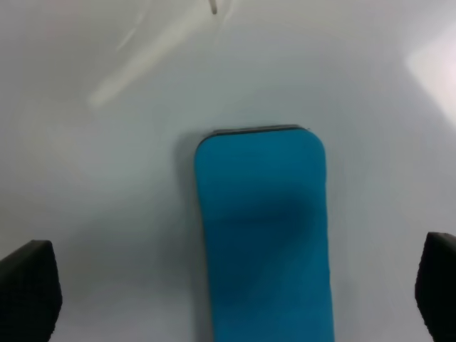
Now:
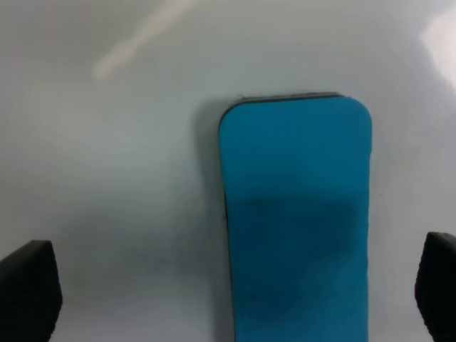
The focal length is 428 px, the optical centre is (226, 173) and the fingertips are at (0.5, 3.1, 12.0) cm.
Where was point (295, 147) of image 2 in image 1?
[261, 173]
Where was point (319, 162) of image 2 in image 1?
[282, 185]
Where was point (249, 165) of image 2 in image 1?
[222, 188]
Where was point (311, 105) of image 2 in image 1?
[274, 137]
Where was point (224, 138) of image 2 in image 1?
[199, 165]
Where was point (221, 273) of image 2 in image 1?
[200, 282]
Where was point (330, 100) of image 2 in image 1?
[290, 132]
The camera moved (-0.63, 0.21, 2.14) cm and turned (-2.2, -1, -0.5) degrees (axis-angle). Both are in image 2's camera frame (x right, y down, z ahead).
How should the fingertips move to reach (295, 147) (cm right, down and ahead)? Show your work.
Match in image 1: (261, 173)
Lens distortion: small
Corrected for the turn = (261, 173) rotated by (2.2, 1, 0.5) degrees = (269, 157)
Parallax in x = 269 − 295 = -26 px
Pixels from centre = 269 − 226 = 43 px
Depth = (focal length × move right − pixels from centre × move ahead) / parallax = (428 × (-0.63) − 43 × 2.14) / (-26) = (-269.64 − 92.02) / (-26) = -361.66 / (-26) = 13.9 cm
Right of the camera = (x − centre x) × depth / focal length = (295 − 226) × 13.9 / 428 = 2.2 cm
Down from the camera = (y − centre y) × depth / focal length = (147 − 173) × 13.9 / 428 = -0.8 cm
From the fingertips = (right, down, depth) − fingertips = (2.2, -0.8, 13.9) − (0.5, 3.1, 12.0) = (1.7, -3.9, 1.9) cm
Would closing now pinch that exact spot? no
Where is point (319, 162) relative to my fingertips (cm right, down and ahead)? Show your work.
Match in image 1: (282, 185)
Lens distortion: small
Corrected for the turn = (282, 185) rotated by (2.2, 1, 0.5) degrees = (290, 169)
Parallax in x = 290 − 319 = -29 px
Pixels from centre = 290 − 226 = 64 px
Depth = (focal length × move right − pixels from centre × move ahead) / parallax = (428 × (-0.63) − 64 × 2.14) / (-29) = (-269.64 − 136.96) / (-29) = -406.6 / (-29) = 14.0 cm
Right of the camera = (x − centre x) × depth / focal length = (319 − 226) × 14.0 / 428 = 3.0 cm
Down from the camera = (y − centre y) × depth / focal length = (162 − 173) × 14.0 / 428 = -0.4 cm
From the fingertips = (right, down, depth) − fingertips = (3.0, -0.4, 14.0) − (0.5, 3.1, 12.0) = (2.5, -3.5, 2.0) cm
Would closing now pinch that exact spot? no
